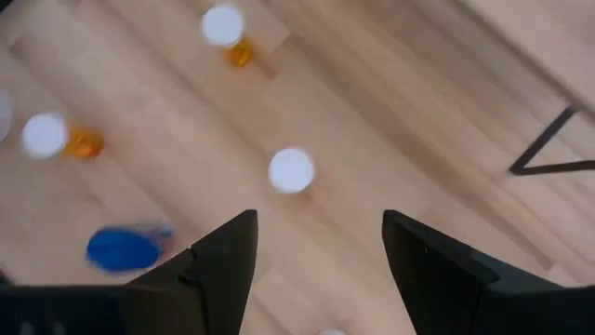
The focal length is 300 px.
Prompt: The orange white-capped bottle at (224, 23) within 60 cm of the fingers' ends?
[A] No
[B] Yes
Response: B

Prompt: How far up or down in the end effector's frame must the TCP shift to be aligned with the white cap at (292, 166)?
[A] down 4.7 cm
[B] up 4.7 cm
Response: A

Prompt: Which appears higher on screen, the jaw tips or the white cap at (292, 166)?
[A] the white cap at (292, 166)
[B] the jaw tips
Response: A

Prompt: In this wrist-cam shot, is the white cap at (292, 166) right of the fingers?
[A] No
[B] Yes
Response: A

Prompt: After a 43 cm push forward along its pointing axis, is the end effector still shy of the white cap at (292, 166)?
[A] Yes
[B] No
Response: B

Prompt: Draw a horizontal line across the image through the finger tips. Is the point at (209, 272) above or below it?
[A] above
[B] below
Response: B

